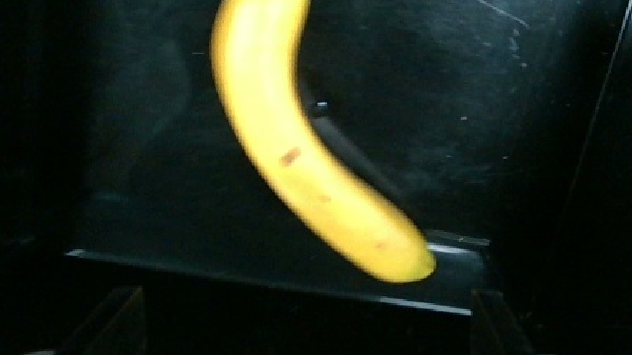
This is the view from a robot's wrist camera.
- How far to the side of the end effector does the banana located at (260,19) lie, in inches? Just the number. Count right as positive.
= -1.1
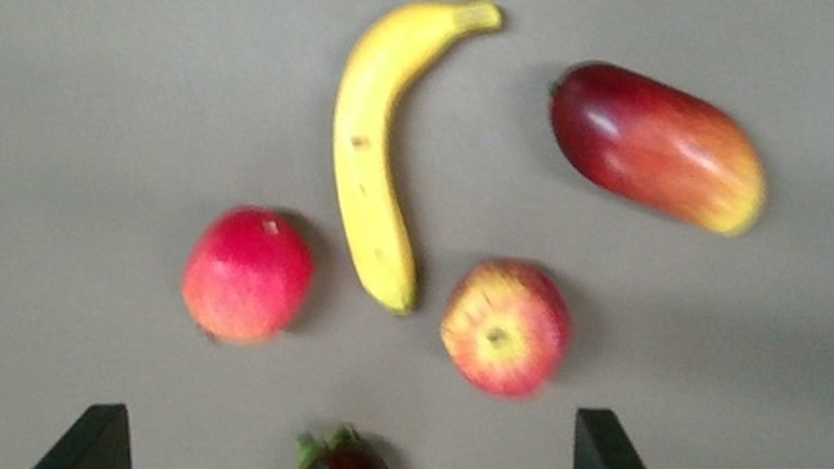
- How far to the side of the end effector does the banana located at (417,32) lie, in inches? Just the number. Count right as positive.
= 0.8
